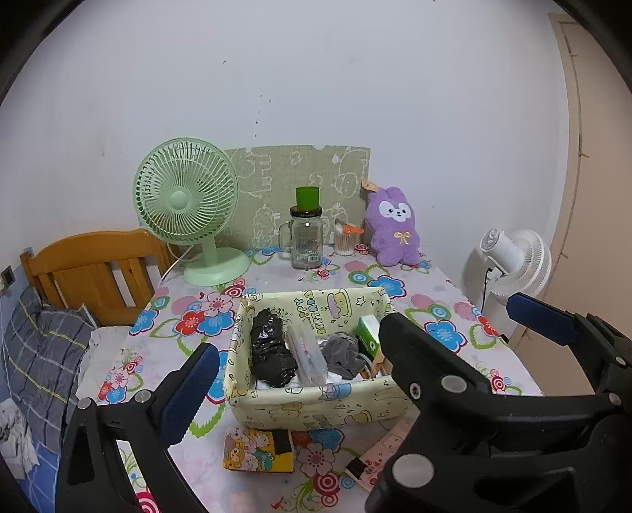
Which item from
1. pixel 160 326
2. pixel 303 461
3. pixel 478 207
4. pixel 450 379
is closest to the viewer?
pixel 450 379

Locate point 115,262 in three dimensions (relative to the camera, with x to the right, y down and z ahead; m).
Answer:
(-0.669, -0.044, 0.593)

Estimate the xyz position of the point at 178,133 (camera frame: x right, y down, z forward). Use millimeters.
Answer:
(-364, -372, 474)

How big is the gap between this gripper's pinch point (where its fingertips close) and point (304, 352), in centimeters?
15.1

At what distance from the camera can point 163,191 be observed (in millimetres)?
348

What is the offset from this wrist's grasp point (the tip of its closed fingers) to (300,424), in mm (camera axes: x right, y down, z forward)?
(-19, 124, 94)

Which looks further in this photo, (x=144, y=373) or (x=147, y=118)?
(x=147, y=118)

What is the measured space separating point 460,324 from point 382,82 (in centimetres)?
62.2

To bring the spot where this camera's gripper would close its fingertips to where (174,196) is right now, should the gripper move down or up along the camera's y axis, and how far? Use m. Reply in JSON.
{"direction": "up", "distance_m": 0.173}

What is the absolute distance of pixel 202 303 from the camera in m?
0.451

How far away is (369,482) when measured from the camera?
180mm

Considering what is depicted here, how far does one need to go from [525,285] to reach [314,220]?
2.206 ft

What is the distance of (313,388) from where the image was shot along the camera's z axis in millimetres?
193

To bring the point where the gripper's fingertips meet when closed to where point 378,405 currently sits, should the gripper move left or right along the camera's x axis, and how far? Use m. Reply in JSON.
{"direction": "right", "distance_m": 0.063}

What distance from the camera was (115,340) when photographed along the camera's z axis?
42.4 centimetres

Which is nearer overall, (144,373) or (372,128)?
(144,373)

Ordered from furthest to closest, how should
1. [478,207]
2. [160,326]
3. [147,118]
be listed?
[478,207] → [147,118] → [160,326]

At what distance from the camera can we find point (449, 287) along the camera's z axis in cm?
50.5

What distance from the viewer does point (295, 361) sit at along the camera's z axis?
0.863 feet

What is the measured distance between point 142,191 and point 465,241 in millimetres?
960

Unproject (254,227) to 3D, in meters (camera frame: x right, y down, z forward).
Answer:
(-0.178, -0.132, 0.647)

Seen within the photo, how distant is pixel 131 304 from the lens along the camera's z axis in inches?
26.88

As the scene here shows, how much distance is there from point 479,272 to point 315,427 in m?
0.934

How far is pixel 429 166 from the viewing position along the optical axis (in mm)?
619

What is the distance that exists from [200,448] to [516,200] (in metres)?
1.184

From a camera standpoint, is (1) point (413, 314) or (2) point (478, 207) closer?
(1) point (413, 314)

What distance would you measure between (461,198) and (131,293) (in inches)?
45.61
